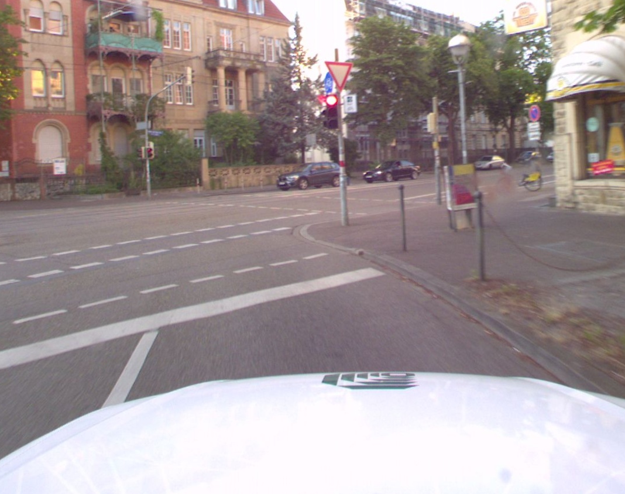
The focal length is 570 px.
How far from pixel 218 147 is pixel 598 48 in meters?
35.5

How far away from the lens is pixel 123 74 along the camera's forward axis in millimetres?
38575

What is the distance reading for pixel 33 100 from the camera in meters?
34.8

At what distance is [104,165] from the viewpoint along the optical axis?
35.6 m

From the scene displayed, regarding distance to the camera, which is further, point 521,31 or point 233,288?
point 521,31

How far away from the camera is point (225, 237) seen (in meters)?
12.7

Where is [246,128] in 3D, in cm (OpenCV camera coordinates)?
(-447, -812, 3910)

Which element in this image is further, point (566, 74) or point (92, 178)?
point (92, 178)

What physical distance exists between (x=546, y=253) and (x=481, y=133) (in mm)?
71659

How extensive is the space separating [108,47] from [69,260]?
29.1m

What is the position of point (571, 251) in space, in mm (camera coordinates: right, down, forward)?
(3572, 64, 7639)

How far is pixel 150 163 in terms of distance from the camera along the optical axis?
3638 cm

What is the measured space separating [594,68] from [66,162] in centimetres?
3345

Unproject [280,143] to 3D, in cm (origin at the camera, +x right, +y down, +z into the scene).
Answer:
(-238, -781, 4283)

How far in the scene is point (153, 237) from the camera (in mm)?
13180

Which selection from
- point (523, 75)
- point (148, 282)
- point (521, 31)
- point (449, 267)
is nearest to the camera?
point (449, 267)

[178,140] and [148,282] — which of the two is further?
[178,140]

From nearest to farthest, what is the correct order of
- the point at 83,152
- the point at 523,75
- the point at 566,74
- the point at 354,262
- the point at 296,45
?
the point at 354,262, the point at 566,74, the point at 83,152, the point at 296,45, the point at 523,75

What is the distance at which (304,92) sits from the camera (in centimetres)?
4170

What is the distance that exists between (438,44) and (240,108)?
19.5 m

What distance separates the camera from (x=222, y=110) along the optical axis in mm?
42165

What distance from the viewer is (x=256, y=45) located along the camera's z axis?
46.2 m

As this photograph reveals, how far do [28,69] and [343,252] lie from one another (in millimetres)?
31829
